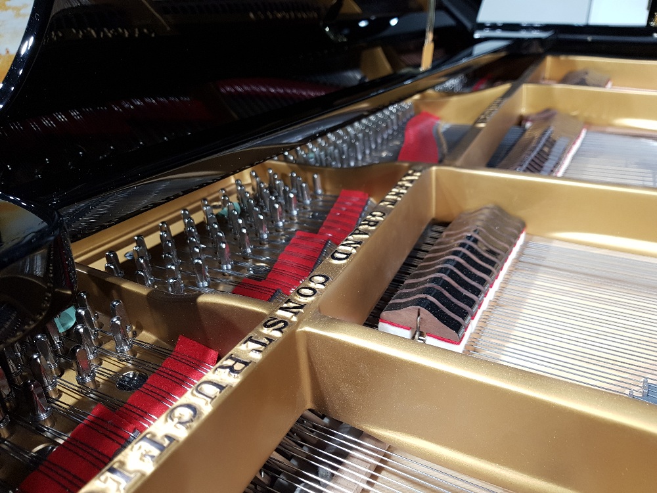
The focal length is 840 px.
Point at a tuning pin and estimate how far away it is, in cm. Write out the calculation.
Pixel: (38, 403)
Edge pixels: (28, 379), (47, 426)
Size in the image = sqrt((47 - 28)^2 + (426 - 379)^2) = 51 px
Real size: about 2.6 cm
Distance from the camera = focal length * real size / size in the image = 840 * 2.6 / 51 = 42.8 cm
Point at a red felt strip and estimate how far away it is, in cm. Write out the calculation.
Pixel: (167, 383)
Edge pixels: (127, 420), (204, 346)
Size in the image = sqrt((204 - 127)^2 + (420 - 346)^2) = 107 px
Real size: about 5.6 cm
Distance from the camera = focal length * real size / size in the image = 840 * 5.6 / 107 = 44.0 cm
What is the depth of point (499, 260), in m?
0.538
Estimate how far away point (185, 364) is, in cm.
45.2
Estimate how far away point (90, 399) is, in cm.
43.9
